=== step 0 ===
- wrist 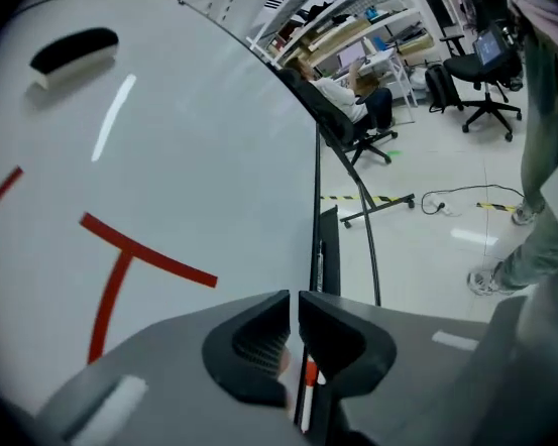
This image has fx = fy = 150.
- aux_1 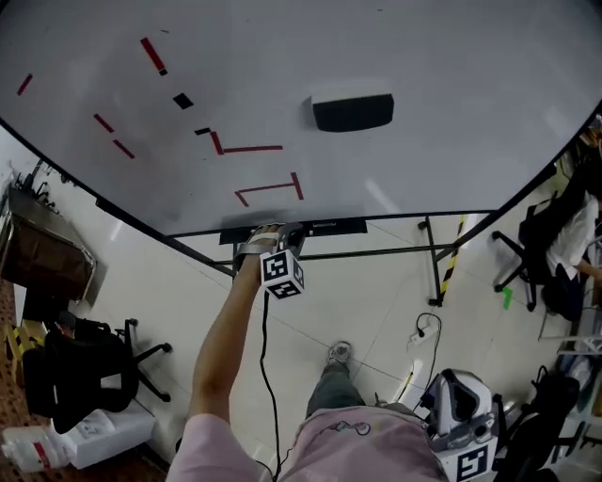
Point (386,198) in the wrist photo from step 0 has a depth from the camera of 107cm.
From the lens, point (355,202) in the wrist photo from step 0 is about 133cm away.
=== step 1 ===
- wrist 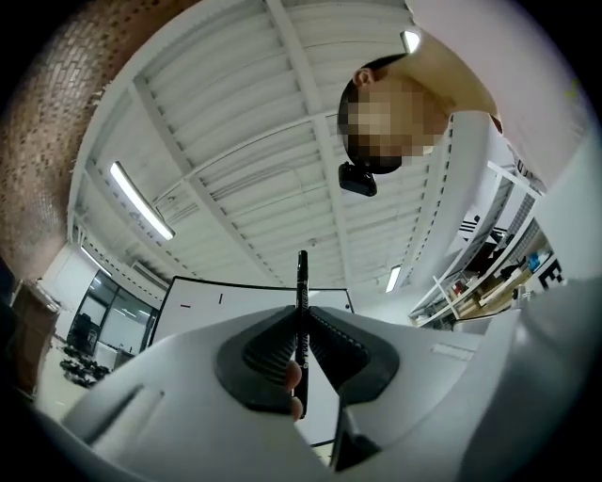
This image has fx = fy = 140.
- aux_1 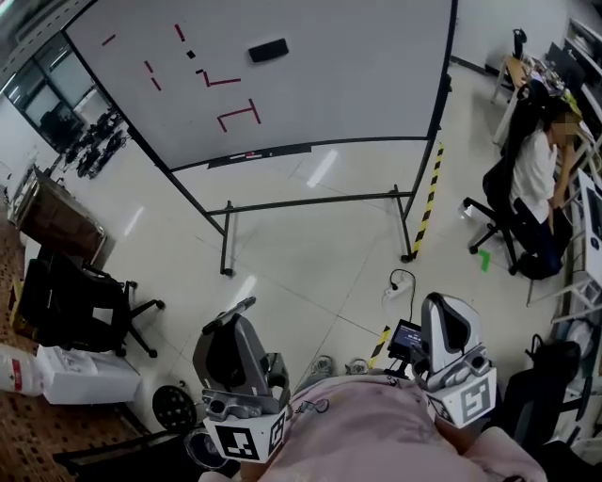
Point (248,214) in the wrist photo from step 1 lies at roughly 191cm from the camera.
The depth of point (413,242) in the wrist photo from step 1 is 274cm.
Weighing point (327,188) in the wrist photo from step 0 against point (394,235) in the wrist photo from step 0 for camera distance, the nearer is point (394,235) in the wrist photo from step 0.
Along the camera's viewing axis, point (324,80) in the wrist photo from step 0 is 84cm out.
